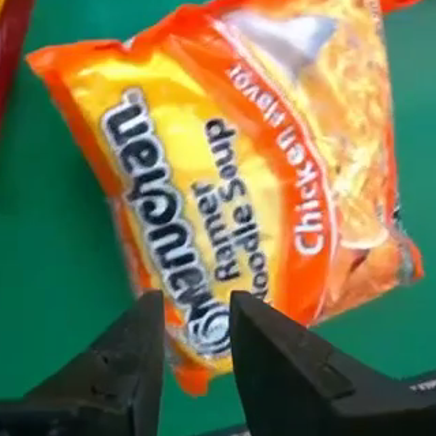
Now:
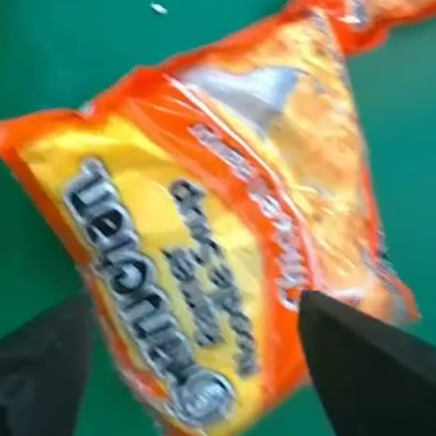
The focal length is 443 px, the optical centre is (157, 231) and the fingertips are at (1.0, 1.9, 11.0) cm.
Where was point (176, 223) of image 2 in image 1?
[207, 160]
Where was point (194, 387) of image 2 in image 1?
[209, 320]
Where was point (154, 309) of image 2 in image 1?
[180, 242]
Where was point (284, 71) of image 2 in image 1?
[321, 21]
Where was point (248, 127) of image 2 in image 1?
[282, 73]
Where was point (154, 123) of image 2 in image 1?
[194, 60]
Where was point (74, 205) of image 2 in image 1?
[112, 133]
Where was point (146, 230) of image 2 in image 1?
[178, 165]
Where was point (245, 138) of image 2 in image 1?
[279, 84]
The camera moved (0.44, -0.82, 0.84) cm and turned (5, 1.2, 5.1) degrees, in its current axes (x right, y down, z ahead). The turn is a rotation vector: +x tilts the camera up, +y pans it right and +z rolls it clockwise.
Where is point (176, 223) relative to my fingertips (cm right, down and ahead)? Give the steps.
In image 1: (207, 160)
Lens distortion: small
Without the rotation = (207, 160) rotated by (-5, -1.2, -5.1) degrees = (192, 196)
Shift in y = 196 - 223 = -27 px
Pixels from centre = 196 - 231 = -35 px
Depth = (focal length * move down - pixels from centre * move ahead) / shift = (443 * (-0.82) - (-35) * 0.84) / (-27) = (-363.26 - (-29.4)) / (-27) = -333.86 / (-27) = 12.4 cm
Right of the camera = (x - centre x) * depth / focal length = (176 - 157) * 12.4 / 443 = 0.5 cm
Down from the camera = (y - centre y) * depth / focal length = (223 - 231) * 12.4 / 443 = -0.2 cm
Offset = (right, down, depth) - fingertips = (0.5, -0.2, 12.4) - (1.0, 1.9, 11.0) = (-0.5, -2.1, 1.4) cm
Is that point where the fingertips would close? no
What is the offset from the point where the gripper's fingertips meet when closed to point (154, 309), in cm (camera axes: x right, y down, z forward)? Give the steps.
In image 1: (180, 242)
Lens distortion: small
Without the rotation = (180, 242) rotated by (-5, -1.2, -5.1) degrees = (173, 279)
Shift in y = 279 - 309 = -30 px
Pixels from centre = 279 - 231 = 48 px
Depth = (focal length * move down - pixels from centre * move ahead) / shift = (443 * (-0.82) - 48 * 0.84) / (-30) = (-363.26 - 40.32) / (-30) = -403.58 / (-30) = 13.5 cm
Right of the camera = (x - centre x) * depth / focal length = (154 - 157) * 13.5 / 443 = -0.1 cm
Down from the camera = (y - centre y) * depth / focal length = (309 - 231) * 13.5 / 443 = 2.4 cm
Offset = (right, down, depth) - fingertips = (-0.1, 2.4, 13.5) - (1.0, 1.9, 11.0) = (-1.1, 0.5, 2.5) cm
Is that point where the fingertips would close? no
